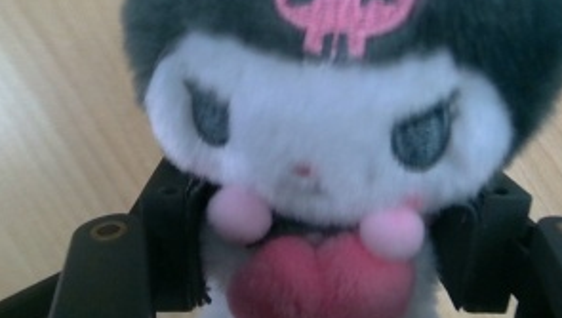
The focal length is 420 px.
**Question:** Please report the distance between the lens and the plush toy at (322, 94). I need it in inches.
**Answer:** Roughly 2.4 inches from the viewpoint.

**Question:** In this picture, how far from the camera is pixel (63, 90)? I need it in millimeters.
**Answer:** About 230 millimeters from the camera.

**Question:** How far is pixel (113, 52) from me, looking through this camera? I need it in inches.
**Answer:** Maybe 9.0 inches.

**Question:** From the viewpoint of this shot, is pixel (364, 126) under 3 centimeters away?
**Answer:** no

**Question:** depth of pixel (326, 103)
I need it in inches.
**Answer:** Looks like 2.4 inches.

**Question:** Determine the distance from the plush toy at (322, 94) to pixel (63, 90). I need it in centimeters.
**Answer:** About 21.5 centimeters.

